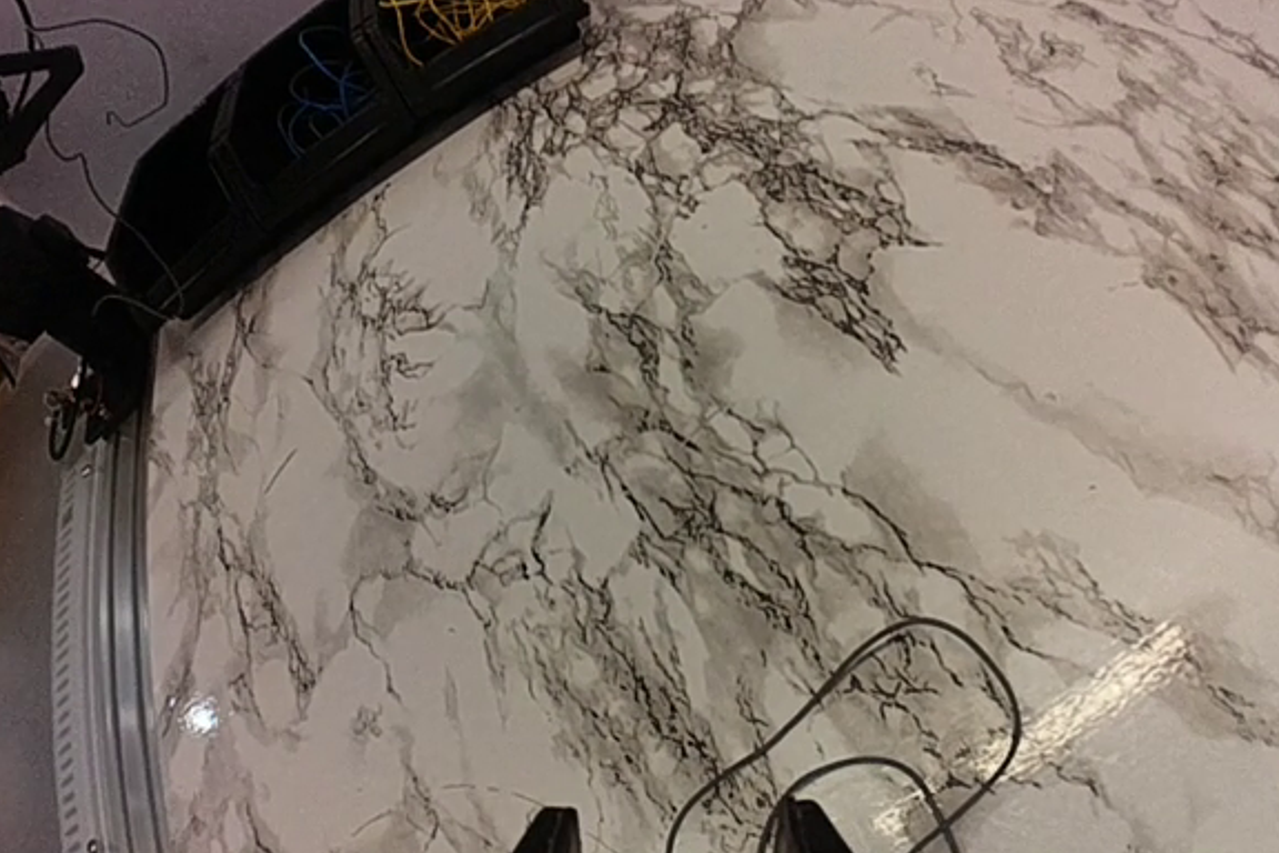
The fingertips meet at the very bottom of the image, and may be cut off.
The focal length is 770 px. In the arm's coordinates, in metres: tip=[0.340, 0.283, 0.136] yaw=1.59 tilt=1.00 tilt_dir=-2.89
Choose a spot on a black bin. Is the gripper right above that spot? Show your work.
Black bin: pixel (440, 78)
Spot straight below the gripper: (825, 832)
Gap right in the image ≈ -0.172 m
Gap up in the image ≈ 0.388 m
Image right, in the arm's axes = (cos(yaw), sin(yaw)) = (cos(1.59), sin(1.59)) = (-0.019, 1.000)
Image up, in the arm's axes = (-sin(yaw), cos(yaw)) = (-1.000, -0.019)
Move = gap right * image right + gap up * image up = -0.172 * (-0.019, 1.000) + 0.388 * (-1.000, -0.019) = (-0.385, -0.179) m
Target = tip + move = (0.340, 0.283) + (-0.385, -0.179) = (-0.045, 0.104) m
Length of the move = sqrt((-0.385)^2 + (-0.179)^2) = 0.425 m
Lined up (within 0.02 m)? 0.425 >= 0.02, so no
